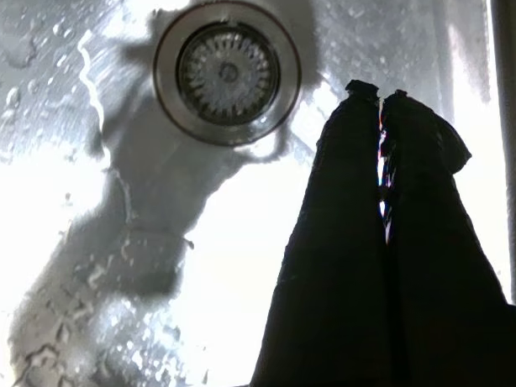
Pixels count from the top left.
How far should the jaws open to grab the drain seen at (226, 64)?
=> 11.7 centimetres, roughly.
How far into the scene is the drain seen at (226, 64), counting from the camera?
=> The depth is 45.1 centimetres.
